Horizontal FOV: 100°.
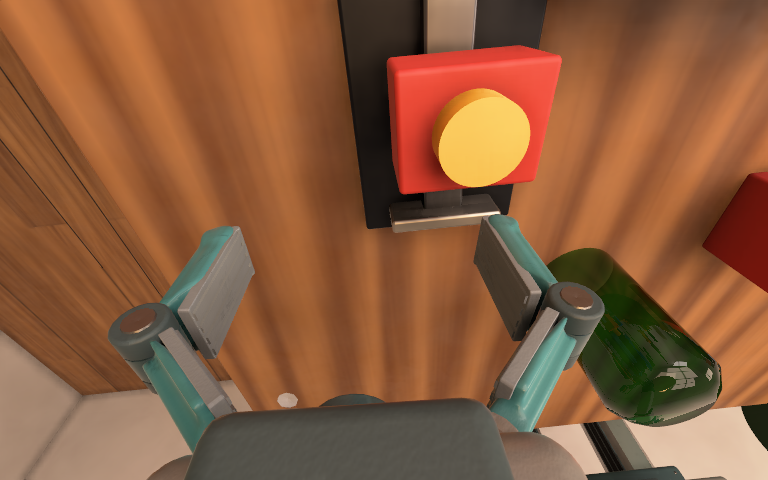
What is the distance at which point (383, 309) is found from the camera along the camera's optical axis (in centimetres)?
25.8

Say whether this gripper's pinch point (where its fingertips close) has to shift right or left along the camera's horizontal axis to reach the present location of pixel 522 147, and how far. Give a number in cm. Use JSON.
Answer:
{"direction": "right", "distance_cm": 5.4}

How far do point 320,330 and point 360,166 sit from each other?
0.503ft

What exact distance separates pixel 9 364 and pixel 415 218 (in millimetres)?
2047

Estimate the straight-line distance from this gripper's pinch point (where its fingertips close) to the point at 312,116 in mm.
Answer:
77

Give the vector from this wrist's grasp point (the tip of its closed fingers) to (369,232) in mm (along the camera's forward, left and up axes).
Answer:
(76, 1, 6)

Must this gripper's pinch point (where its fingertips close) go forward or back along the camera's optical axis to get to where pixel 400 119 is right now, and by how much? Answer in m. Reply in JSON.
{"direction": "back", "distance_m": 0.026}

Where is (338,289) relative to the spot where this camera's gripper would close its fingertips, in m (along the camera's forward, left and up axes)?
(0.105, 0.026, -0.036)

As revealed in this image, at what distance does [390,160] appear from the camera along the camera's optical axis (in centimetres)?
17.5

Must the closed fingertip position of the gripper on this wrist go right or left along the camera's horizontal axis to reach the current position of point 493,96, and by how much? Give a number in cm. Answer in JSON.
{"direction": "right", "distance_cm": 4.2}

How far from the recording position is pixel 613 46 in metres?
0.156

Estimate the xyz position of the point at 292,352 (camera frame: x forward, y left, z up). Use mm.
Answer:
(283, 81, -99)

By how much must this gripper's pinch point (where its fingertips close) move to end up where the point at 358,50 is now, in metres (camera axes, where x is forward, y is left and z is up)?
(0.007, 0.003, 0.086)

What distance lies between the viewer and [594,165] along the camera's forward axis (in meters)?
0.194

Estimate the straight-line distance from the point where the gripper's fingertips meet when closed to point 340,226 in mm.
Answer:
75

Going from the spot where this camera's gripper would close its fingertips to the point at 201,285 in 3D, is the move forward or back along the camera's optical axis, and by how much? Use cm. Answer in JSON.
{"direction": "back", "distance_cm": 3.7}

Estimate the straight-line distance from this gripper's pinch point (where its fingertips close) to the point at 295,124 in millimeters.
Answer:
79

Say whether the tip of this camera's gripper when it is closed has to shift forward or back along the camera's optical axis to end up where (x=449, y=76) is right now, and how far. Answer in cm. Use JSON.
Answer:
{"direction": "back", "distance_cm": 3.3}

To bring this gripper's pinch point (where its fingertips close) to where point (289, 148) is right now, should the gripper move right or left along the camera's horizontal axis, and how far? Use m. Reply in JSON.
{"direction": "left", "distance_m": 0.043}

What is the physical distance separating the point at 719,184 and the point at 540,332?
0.225m
